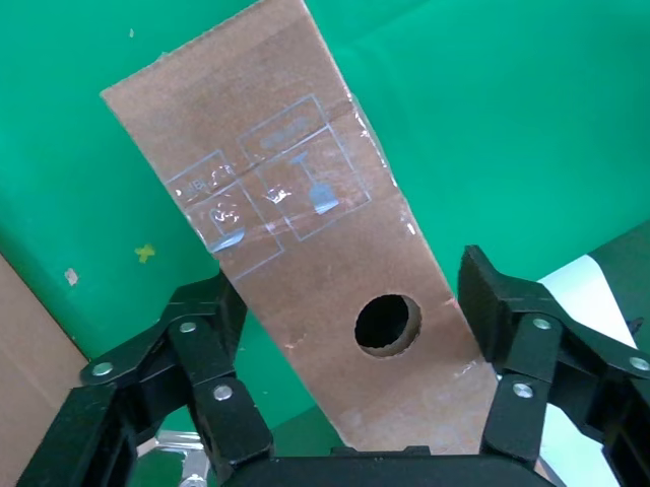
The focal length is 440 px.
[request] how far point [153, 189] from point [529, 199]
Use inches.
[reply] It's about 12.5 inches.
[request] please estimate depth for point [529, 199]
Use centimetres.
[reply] About 39.1 centimetres from the camera.
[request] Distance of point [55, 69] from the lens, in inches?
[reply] The camera is 12.0 inches from point [55, 69].
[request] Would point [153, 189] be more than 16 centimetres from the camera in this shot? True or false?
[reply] True.
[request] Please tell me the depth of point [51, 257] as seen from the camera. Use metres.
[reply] 0.344 metres or so.
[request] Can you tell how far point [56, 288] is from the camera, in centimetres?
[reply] About 35.3 centimetres.
